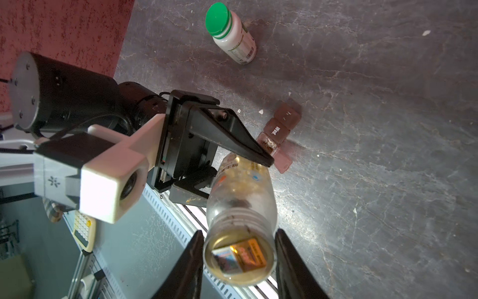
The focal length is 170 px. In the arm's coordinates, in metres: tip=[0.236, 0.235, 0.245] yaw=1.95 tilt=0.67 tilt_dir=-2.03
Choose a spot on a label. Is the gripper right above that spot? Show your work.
Label: pixel (239, 258)
Spot straight below the gripper: (234, 241)
Offset right in the image ≈ 0.007 m
Offset up in the image ≈ -0.002 m
Image right, in the arm's axes = (cos(yaw), sin(yaw)) = (cos(1.95), sin(1.95)) = (-0.370, 0.929)
Image up, in the arm's axes = (-sin(yaw), cos(yaw)) = (-0.929, -0.370)
Move = offset right × image right + offset up × image up = 0.007 × (-0.370, 0.929) + (-0.002) × (-0.929, -0.370) = (-0.001, 0.007) m
Target = tip + move = (0.236, 0.235) + (-0.001, 0.007) = (0.235, 0.242) m
Length of the move = √((-0.001)² + 0.007²) = 0.007 m
Lined up (within 0.02 m)? 0.007 < 0.02, so yes
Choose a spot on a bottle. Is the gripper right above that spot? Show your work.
Bottle: pixel (233, 38)
Spot straight below the gripper: (234, 241)
Offset right in the image ≈ -0.079 m
Offset up in the image ≈ 0.206 m
Image right, in the arm's axes = (cos(yaw), sin(yaw)) = (cos(1.95), sin(1.95)) = (-0.370, 0.929)
Image up, in the arm's axes = (-sin(yaw), cos(yaw)) = (-0.929, -0.370)
Move = offset right × image right + offset up × image up = -0.079 × (-0.370, 0.929) + 0.206 × (-0.929, -0.370) = (-0.162, -0.150) m
Target = tip + move = (0.236, 0.235) + (-0.162, -0.150) = (0.074, 0.085) m
Length of the move = √((-0.162)² + (-0.150)²) = 0.221 m
Lined up (within 0.02 m)? 0.221 ≥ 0.02, so no
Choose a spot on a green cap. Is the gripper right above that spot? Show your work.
Green cap: pixel (218, 16)
Spot straight below the gripper: (234, 241)
Offset right in the image ≈ -0.088 m
Offset up in the image ≈ 0.225 m
Image right, in the arm's axes = (cos(yaw), sin(yaw)) = (cos(1.95), sin(1.95)) = (-0.370, 0.929)
Image up, in the arm's axes = (-sin(yaw), cos(yaw)) = (-0.929, -0.370)
Move = offset right × image right + offset up × image up = -0.088 × (-0.370, 0.929) + 0.225 × (-0.929, -0.370) = (-0.176, -0.165) m
Target = tip + move = (0.236, 0.235) + (-0.176, -0.165) = (0.060, 0.070) m
Length of the move = √((-0.176)² + (-0.165)²) = 0.241 m
Lined up (within 0.02 m)? 0.241 ≥ 0.02, so no
